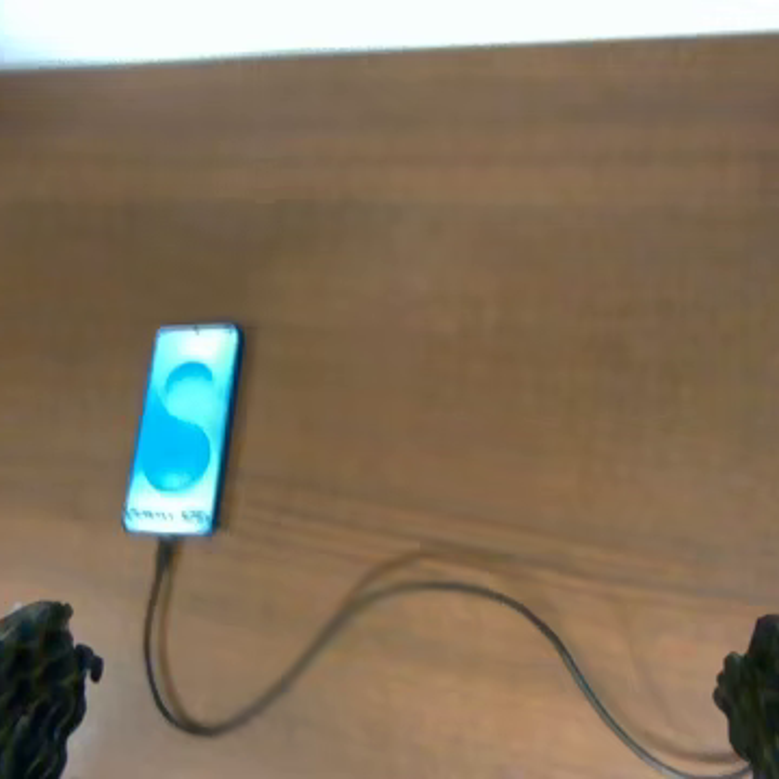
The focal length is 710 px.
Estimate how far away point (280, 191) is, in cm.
58.1
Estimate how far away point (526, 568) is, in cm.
44.2
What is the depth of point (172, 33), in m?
0.628
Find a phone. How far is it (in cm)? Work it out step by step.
Pixel: (191, 386)
Opposite edges: (168, 532), (200, 325)
Size in the image = √((200 − 168)² + (532 − 325)²) = 209 px
Actual size ≈ 15.8 cm
Depth = focal length × actual size ÷ size in the image = 710 × 15.8 ÷ 209 = 53.7 cm
